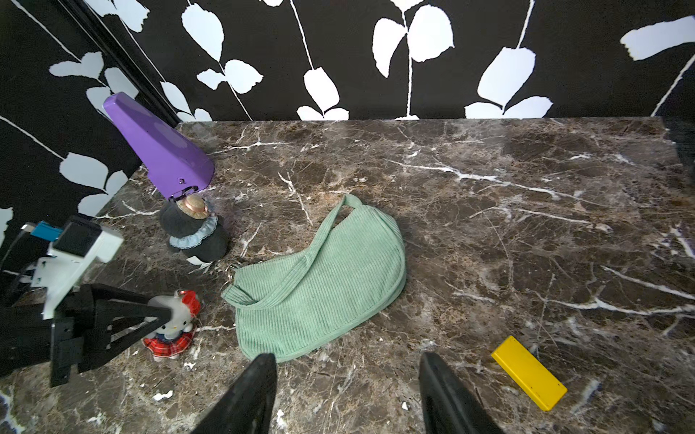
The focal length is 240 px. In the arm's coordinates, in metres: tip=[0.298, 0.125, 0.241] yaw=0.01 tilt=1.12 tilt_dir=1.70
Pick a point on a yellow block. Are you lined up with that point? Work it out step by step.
Yellow block: pixel (529, 377)
Spot straight below the gripper: (393, 399)
Offset right in the image ~ 0.139 m
Offset up in the image ~ 0.017 m
Image right, in the arm's axes = (cos(yaw), sin(yaw)) = (cos(0.01), sin(0.01)) = (1.000, 0.010)
Image up, in the arm's axes = (-sin(yaw), cos(yaw)) = (-0.010, 1.000)
Move = offset right * image right + offset up * image up = 0.139 * (1.000, 0.010) + 0.017 * (-0.010, 1.000) = (0.139, 0.018) m
Goal = tip + move = (0.298, 0.125) + (0.139, 0.018) = (0.437, 0.143) m
Length of the move = sqrt(0.139**2 + 0.018**2) = 0.140 m
Lined up (within 0.02 m)? 0.140 >= 0.02, so no
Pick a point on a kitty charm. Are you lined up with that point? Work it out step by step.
Kitty charm: pixel (176, 320)
Spot straight below the gripper: (393, 399)
Offset right in the image ~ -0.277 m
Offset up in the image ~ 0.081 m
Image right, in the arm's axes = (cos(yaw), sin(yaw)) = (cos(0.01), sin(0.01)) = (1.000, 0.010)
Image up, in the arm's axes = (-sin(yaw), cos(yaw)) = (-0.010, 1.000)
Move = offset right * image right + offset up * image up = -0.277 * (1.000, 0.010) + 0.081 * (-0.010, 1.000) = (-0.278, 0.078) m
Goal = tip + move = (0.298, 0.125) + (-0.278, 0.078) = (0.020, 0.203) m
Length of the move = sqrt((-0.278)**2 + 0.078**2) = 0.289 m
Lined up (within 0.02 m)? 0.289 >= 0.02, so no
